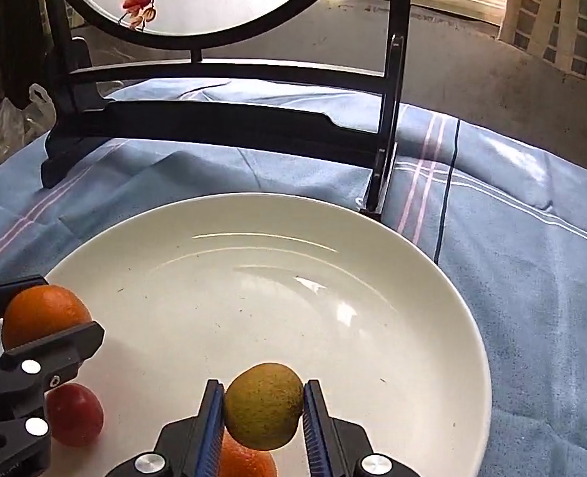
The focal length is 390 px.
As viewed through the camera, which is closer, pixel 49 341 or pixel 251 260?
pixel 49 341

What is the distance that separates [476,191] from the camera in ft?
1.135

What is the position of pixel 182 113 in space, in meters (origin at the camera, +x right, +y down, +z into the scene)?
(-0.104, -0.123, 0.346)

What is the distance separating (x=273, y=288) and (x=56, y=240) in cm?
18.3

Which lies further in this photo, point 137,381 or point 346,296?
point 346,296

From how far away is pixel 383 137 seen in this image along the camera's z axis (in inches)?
11.20

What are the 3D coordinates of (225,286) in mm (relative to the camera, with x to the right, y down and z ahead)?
(-42, 30, 236)

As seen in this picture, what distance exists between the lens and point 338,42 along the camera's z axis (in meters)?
0.906

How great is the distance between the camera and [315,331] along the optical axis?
210 mm

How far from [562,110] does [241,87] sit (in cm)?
77.8

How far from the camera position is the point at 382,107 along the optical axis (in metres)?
0.282

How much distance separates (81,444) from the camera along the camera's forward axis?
138 millimetres

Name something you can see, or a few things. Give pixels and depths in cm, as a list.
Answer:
- small yellow-green fruit (265,411): 9.9 cm
- blue striped cloth (574,307): 23.4 cm
- red round fruit (75,414): 13.7 cm

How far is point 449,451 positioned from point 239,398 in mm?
98

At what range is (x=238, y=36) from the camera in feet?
0.944

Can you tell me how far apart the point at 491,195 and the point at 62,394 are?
1.251 ft

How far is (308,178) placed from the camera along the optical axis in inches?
13.97

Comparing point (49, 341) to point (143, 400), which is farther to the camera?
point (143, 400)
